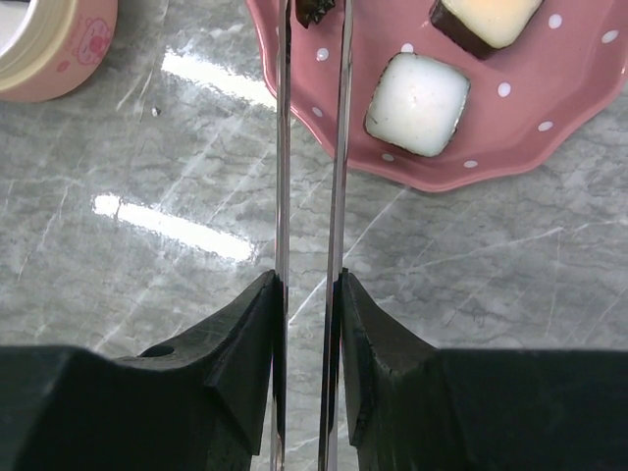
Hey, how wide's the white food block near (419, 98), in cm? Around 4.1cm across.
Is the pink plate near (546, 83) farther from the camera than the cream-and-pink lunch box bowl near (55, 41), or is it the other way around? The pink plate is deeper.
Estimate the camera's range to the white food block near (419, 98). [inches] About 7.1in.
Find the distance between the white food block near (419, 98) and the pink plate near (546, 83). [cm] ~7.8cm
